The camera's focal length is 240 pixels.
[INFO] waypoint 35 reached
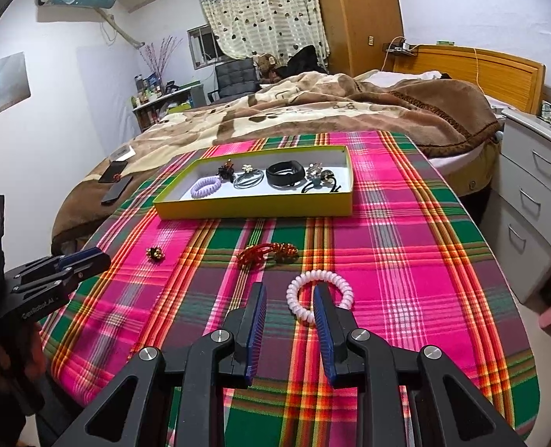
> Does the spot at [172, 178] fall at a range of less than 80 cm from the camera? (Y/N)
Y.
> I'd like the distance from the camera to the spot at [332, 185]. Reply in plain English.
In this image, the depth of the spot at [332, 185] is roughly 32.6 cm.
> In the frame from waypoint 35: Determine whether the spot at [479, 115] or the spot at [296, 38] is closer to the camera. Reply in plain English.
Depth-wise, of the spot at [479, 115] and the spot at [296, 38], the nearer is the spot at [479, 115].
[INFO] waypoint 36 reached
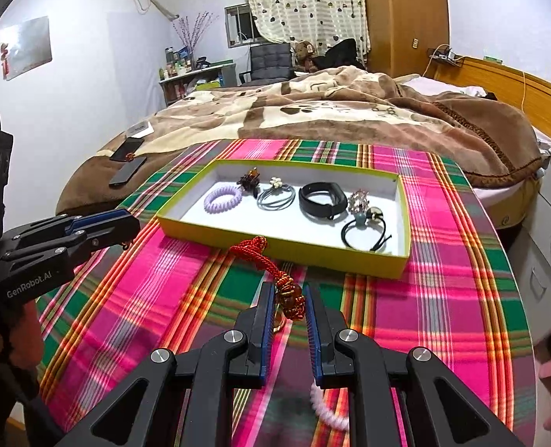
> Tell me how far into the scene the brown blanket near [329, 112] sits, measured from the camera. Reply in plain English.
The camera sees the brown blanket near [329, 112] at a depth of 77.8 cm.
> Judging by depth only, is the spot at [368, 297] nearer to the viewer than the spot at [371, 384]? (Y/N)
N.
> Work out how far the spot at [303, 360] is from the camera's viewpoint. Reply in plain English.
Along the camera's viewing axis, the spot at [303, 360] is 15.7 cm out.
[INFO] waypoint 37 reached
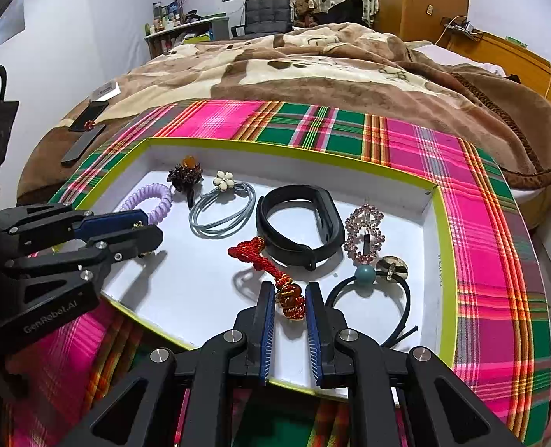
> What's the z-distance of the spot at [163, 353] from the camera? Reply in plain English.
The distance between the lens and the spot at [163, 353] is 6.2 cm.
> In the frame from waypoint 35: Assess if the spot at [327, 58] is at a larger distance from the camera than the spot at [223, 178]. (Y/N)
Y.
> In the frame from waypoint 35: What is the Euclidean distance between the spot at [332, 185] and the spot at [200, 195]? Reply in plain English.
A string stretched from the spot at [332, 185] to the spot at [200, 195] would measure 20.5 cm.
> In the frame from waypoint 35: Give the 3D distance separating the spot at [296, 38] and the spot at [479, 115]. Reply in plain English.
The spot at [296, 38] and the spot at [479, 115] sit about 237.4 cm from each other.
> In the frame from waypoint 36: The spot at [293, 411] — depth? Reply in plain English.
The distance from the camera to the spot at [293, 411] is 12.7 cm.
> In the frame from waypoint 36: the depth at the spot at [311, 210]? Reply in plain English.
The spot at [311, 210] lies at roughly 27.4 cm from the camera.
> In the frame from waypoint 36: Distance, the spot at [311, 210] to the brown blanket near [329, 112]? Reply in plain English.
The real-world distance between the spot at [311, 210] and the brown blanket near [329, 112] is approximately 65.0 cm.
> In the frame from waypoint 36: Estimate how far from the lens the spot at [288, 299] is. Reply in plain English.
The spot at [288, 299] lies at roughly 12.0 cm from the camera.
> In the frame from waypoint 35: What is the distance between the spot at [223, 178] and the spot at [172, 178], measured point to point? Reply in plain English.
In the real scene, the spot at [223, 178] and the spot at [172, 178] are separated by 15.6 cm, point to point.
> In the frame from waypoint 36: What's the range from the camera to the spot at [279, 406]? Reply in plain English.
In camera coordinates, the spot at [279, 406] has a depth of 13.1 cm.
